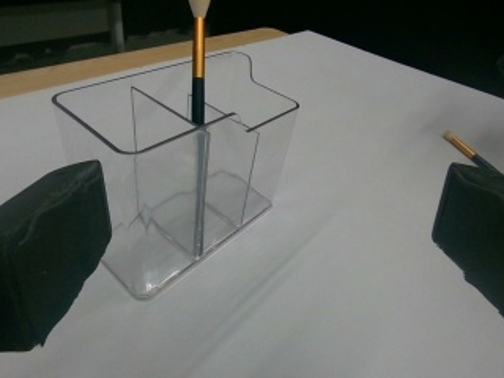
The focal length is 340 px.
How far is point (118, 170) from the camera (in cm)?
14.2
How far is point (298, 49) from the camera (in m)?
0.590
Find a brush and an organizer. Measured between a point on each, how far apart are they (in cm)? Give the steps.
Brush: pixel (466, 150), depth ≈ 38.0 cm
Organizer: pixel (192, 175), depth ≈ 16.7 cm
Gap across the image ≈ 27.4 cm
Depth gap = 38.0 - 16.7 = 21.3 cm
Distance = sqrt(gap across the image^2 + depth gap^2) = sqrt(27.4^2 + 21.3^2) = 34.7 cm
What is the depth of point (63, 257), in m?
0.068
